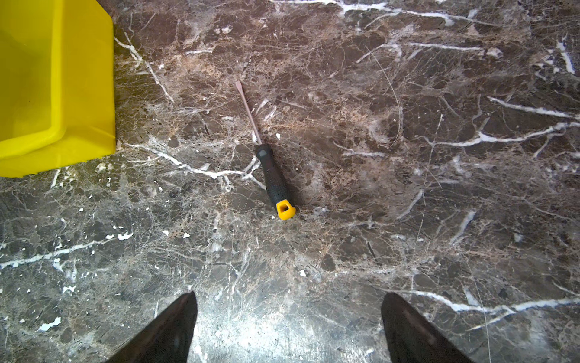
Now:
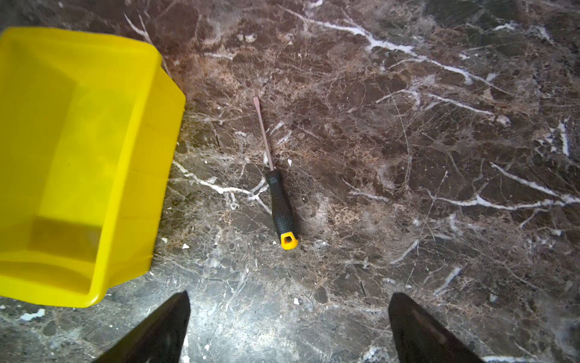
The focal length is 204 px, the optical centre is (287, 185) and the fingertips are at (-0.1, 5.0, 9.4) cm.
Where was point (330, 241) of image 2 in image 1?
[330, 207]
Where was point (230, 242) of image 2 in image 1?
[229, 224]
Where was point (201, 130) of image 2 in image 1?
[189, 122]
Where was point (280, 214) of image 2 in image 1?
[273, 184]
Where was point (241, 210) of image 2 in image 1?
[236, 191]
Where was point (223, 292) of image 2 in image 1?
[228, 275]
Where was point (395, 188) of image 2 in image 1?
[390, 141]
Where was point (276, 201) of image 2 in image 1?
[267, 172]
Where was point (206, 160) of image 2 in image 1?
[197, 149]
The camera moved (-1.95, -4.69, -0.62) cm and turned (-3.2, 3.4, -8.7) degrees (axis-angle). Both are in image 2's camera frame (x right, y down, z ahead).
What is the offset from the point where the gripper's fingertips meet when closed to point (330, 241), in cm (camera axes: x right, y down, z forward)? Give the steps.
Match in image 1: (330, 207)
Lens distortion: small
Without the rotation = (330, 207) rotated by (3.2, -3.4, 8.7) degrees = (314, 201)
Shift in y = 201 - 241 = -40 px
Pixels from centre = 201 - 185 = 16 px
Depth = (focal length · move down - pixels from centre · move ahead) / shift = (204 · (-4.69) - 16 · (-0.62)) / (-40) = (-956.76 - (-9.92)) / (-40) = -946.84 / (-40) = 23.7 cm
Right of the camera ≈ 5.0 cm
Down from the camera ≈ 6.1 cm
From the fingertips = (right, down, depth) - fingertips = (5.0, 6.1, 23.7) - (-0.1, 5.0, 9.4) = (5.1, 1.1, 14.3) cm
Between the fingers? no
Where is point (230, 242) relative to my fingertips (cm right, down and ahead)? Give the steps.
Match in image 1: (229, 224)
Lens distortion: small
Without the rotation = (229, 224) rotated by (3.2, -3.4, 8.7) degrees = (212, 203)
Shift in y = 203 - 242 = -39 px
Pixels from centre = 203 - 185 = 18 px
Depth = (focal length · move down - pixels from centre · move ahead) / shift = (204 · (-4.69) - 18 · (-0.62)) / (-39) = (-956.76 - (-11.16)) / (-39) = -945.6 / (-39) = 24.2 cm
Right of the camera ≈ -6.8 cm
Down from the camera ≈ 6.4 cm
From the fingertips = (right, down, depth) - fingertips = (-6.8, 6.4, 24.2) - (-0.1, 5.0, 9.4) = (-6.7, 1.4, 14.8) cm
Between the fingers? no
